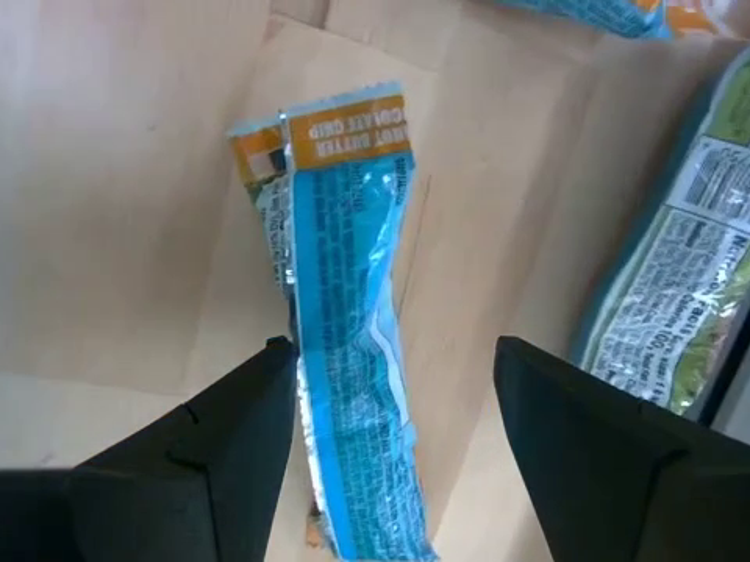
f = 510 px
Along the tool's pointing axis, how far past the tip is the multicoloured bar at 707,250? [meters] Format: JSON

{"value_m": 0.034}

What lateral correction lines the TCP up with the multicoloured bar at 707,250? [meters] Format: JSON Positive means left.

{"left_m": -0.083}

